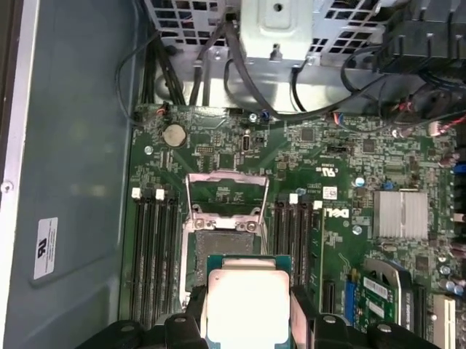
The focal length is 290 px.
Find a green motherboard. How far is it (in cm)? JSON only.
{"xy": [330, 177], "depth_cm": 26.7}
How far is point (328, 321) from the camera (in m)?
0.11
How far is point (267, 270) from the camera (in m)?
0.15
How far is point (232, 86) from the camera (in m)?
0.28
